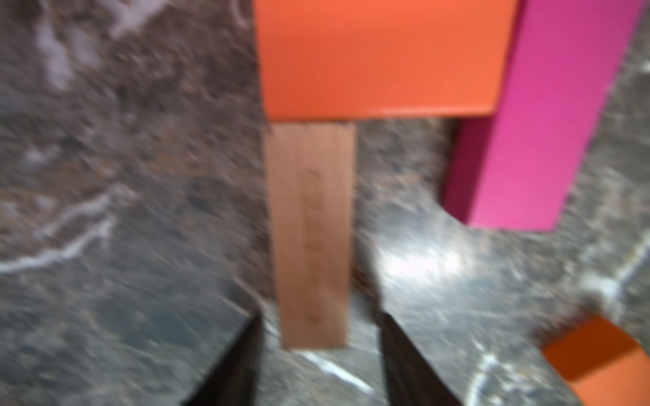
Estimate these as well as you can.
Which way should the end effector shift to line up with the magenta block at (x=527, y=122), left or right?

right

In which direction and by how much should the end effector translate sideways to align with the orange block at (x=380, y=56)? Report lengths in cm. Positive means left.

-1.4

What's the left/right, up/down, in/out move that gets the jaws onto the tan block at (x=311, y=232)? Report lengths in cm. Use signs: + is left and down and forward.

0.2, -4.9, -0.6

